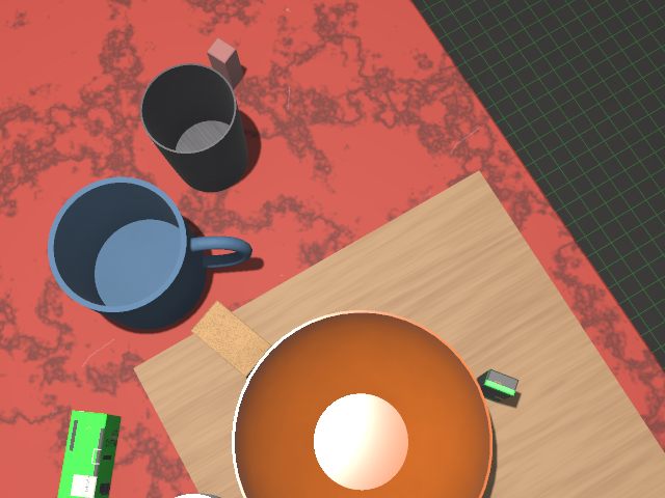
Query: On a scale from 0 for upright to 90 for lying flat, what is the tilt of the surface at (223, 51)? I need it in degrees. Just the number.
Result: 89
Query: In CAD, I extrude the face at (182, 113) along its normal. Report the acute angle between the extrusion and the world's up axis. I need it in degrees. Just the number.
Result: 87
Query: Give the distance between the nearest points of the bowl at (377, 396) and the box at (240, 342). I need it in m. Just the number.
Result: 0.03
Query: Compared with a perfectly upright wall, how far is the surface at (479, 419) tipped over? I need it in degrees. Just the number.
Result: 14
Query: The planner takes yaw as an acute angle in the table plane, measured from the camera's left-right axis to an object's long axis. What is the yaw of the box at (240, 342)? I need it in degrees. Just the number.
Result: 39
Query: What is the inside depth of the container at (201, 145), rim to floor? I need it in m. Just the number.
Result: 0.10
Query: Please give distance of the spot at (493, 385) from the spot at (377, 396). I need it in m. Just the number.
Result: 0.11
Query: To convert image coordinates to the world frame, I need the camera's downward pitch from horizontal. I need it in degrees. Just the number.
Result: 77
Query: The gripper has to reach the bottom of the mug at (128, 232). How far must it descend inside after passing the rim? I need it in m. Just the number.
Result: 0.09
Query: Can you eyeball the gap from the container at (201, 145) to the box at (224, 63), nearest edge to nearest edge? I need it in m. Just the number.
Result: 0.03
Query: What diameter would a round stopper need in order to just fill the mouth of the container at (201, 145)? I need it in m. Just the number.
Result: 0.07
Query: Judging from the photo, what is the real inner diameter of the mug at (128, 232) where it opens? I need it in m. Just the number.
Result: 0.09
